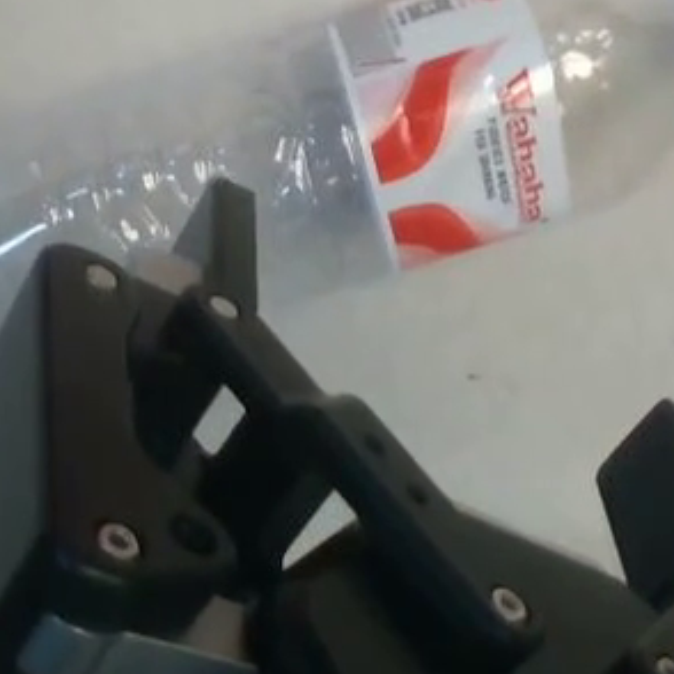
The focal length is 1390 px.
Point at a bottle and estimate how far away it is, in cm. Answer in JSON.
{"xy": [452, 134], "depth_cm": 34.3}
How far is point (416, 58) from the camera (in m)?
0.342
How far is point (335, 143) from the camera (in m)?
0.345
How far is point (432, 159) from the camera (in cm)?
34.6
